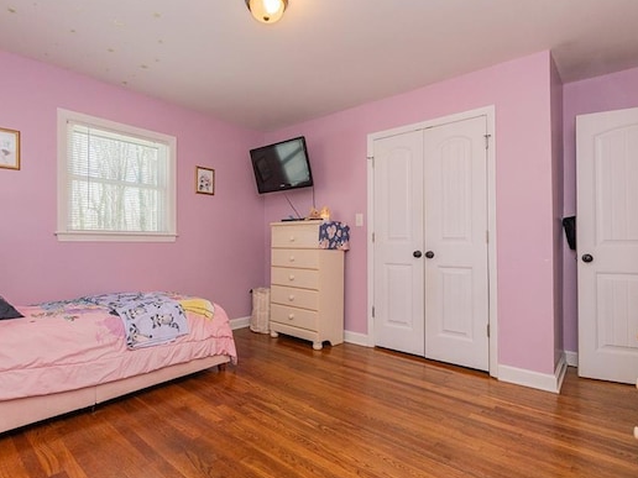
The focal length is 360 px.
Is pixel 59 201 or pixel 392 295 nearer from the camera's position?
pixel 59 201

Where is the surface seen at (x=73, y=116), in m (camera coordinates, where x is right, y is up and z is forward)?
(-2.02, 1.00, 2.83)

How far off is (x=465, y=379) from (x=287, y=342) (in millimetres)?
1648

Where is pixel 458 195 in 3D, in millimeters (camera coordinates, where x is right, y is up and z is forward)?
(1130, 356, 3053)

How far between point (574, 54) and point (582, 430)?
2474 millimetres

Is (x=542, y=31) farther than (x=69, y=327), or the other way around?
(x=542, y=31)

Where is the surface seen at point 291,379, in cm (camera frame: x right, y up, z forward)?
(-21, -103, 266)

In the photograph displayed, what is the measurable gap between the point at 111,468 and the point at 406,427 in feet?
4.81

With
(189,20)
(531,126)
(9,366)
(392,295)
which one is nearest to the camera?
(9,366)

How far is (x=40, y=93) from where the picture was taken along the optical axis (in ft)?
8.66

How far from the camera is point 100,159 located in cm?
307

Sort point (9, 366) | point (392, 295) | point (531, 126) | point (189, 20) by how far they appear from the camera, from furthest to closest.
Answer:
point (392, 295) → point (531, 126) → point (189, 20) → point (9, 366)

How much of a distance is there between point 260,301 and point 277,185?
1.30 metres

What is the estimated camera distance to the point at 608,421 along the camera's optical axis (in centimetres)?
216

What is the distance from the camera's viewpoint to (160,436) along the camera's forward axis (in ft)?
6.07

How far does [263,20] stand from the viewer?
6.51ft

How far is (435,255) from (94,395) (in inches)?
106

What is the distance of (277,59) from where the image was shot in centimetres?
270

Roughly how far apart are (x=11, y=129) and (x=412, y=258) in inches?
132

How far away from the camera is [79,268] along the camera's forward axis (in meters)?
2.86

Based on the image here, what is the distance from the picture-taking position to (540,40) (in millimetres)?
2508

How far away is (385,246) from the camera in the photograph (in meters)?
3.49

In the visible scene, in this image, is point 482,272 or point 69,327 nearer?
point 69,327
